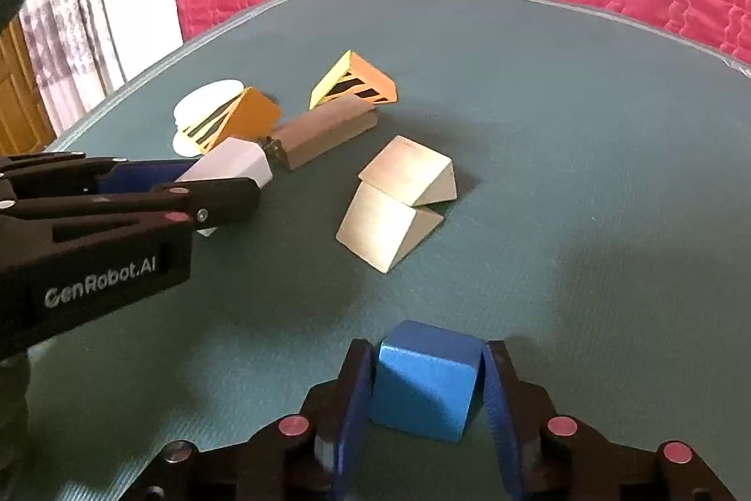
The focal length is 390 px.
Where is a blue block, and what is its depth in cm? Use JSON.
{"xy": [425, 381], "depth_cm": 11.1}
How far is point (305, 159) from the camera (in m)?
0.199
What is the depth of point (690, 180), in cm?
19.8
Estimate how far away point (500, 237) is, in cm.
16.6
